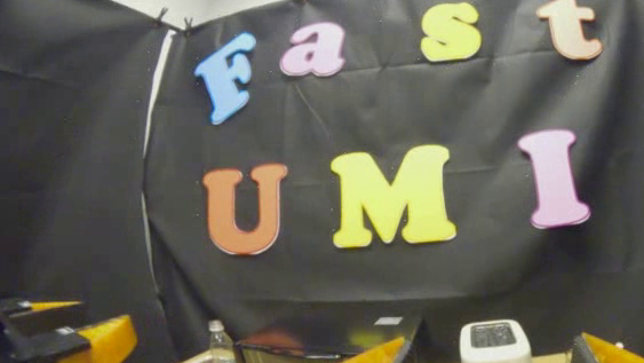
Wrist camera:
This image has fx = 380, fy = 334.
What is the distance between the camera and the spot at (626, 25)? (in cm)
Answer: That's 75.2 centimeters.
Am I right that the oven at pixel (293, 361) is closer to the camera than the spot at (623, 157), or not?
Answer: yes
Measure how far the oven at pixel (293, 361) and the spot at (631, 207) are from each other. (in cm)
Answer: About 93.2 centimeters.
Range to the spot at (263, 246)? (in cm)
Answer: Approximately 112.5 centimeters.
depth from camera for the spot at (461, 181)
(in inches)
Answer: The spot at (461, 181) sits about 37.2 inches away.
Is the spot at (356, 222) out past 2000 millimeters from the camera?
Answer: no
